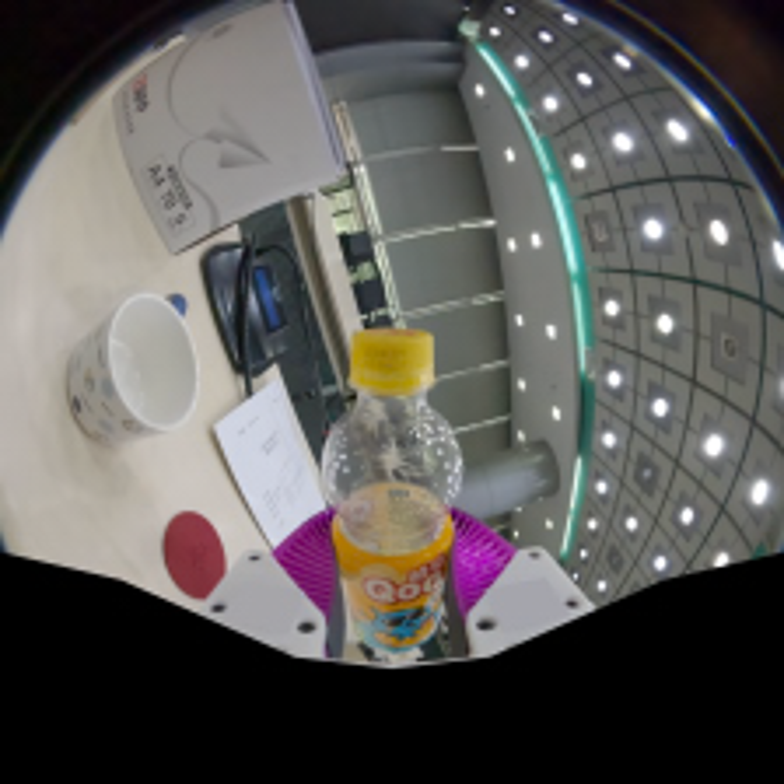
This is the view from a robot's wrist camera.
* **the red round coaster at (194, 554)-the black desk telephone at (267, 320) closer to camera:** red round coaster
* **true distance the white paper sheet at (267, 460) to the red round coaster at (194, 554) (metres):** 0.207
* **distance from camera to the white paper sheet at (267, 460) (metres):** 0.411
